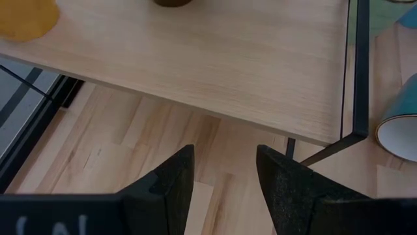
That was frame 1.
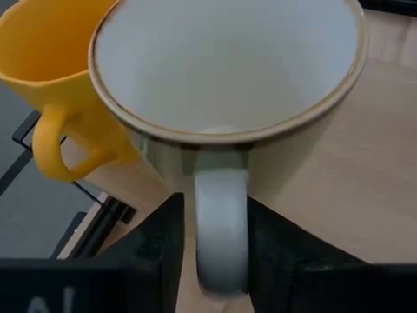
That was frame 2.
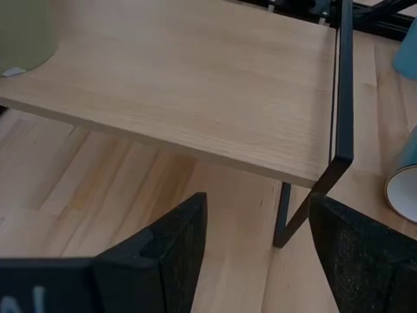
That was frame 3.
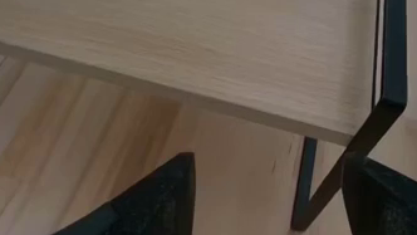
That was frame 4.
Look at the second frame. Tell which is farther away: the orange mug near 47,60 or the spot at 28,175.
The spot at 28,175

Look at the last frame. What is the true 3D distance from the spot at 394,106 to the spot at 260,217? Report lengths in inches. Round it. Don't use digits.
Seven inches

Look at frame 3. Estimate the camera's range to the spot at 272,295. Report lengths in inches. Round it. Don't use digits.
Eleven inches

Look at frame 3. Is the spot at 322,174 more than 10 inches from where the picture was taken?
No

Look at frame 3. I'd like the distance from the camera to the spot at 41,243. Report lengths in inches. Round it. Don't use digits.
Twelve inches

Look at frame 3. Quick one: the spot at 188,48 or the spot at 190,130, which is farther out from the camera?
The spot at 188,48

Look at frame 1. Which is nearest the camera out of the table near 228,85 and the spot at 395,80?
The table near 228,85

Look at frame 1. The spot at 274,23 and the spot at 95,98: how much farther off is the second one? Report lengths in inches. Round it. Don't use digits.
Five inches

